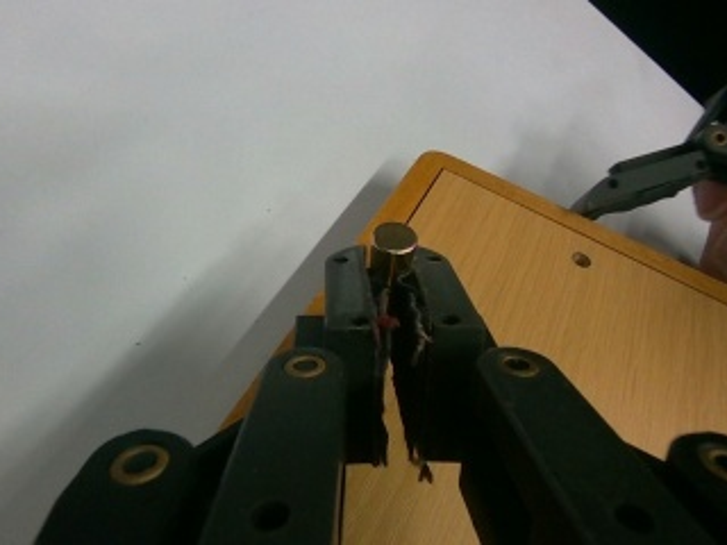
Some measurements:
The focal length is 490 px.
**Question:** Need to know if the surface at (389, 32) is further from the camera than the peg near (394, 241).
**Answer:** Yep

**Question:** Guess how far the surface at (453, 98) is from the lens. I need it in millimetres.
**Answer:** 225 millimetres.

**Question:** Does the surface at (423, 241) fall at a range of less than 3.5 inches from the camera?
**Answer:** Nope

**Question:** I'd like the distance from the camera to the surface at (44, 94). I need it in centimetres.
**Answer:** The surface at (44, 94) sits about 12.9 centimetres away.

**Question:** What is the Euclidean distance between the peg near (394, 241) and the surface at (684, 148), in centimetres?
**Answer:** approx 14.3 centimetres

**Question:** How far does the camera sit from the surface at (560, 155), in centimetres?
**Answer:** 24.9 centimetres.

